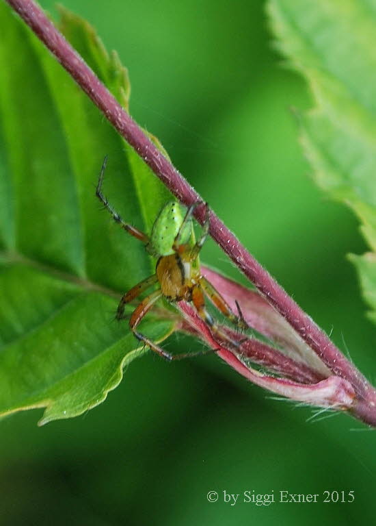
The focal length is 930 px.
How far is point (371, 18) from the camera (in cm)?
5.5
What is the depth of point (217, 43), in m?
0.08
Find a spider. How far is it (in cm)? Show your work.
Pixel: (172, 270)
Opposite edges: (106, 157), (204, 352)
Size in pixels = √((204 − 106)² + (352 − 157)²) = 218 px
Real size ≈ 1.2 cm
Depth = focal length × real size / size in pixels = 930 × 1.2 / 218 = 5.1 cm
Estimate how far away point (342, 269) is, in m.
0.07
